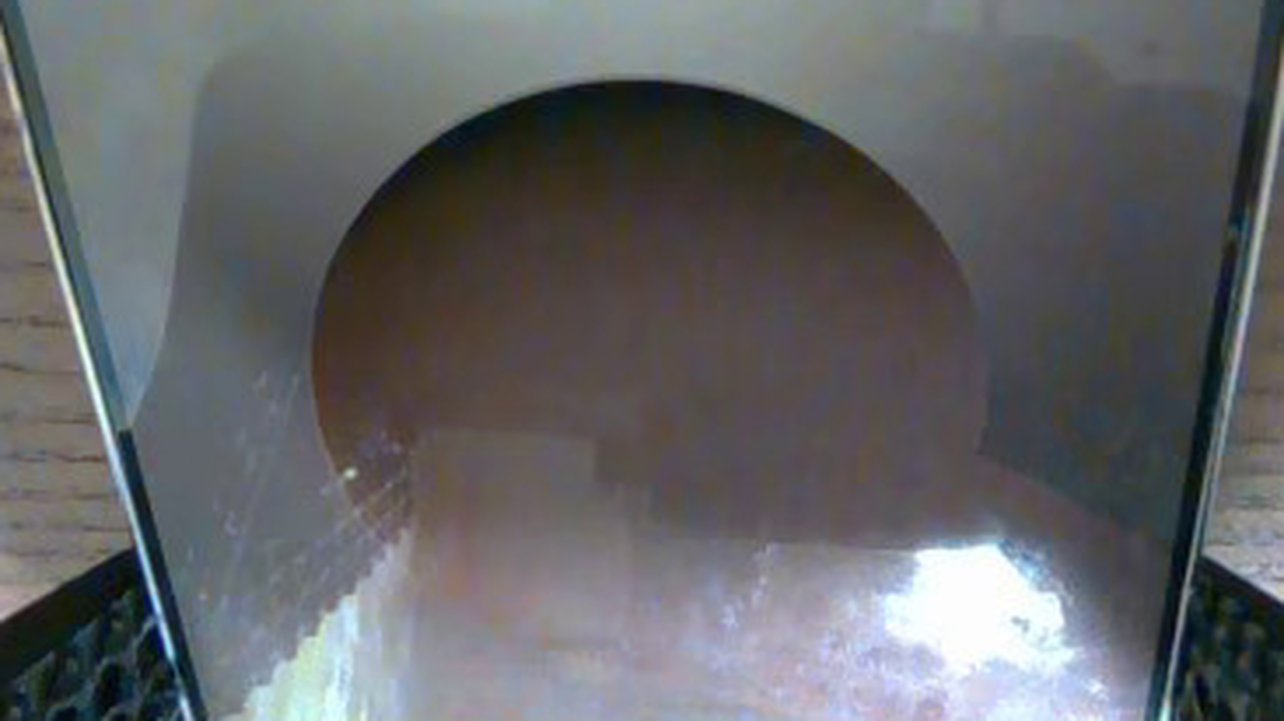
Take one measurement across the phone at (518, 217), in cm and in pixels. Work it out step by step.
Real span ≈ 8.6 cm
Opposite edges: (47, 217), (1257, 217)
Apparent span = 1257 − 47 = 1210 px
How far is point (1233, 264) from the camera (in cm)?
8.1
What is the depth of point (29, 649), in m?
0.075
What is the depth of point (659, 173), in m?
0.077
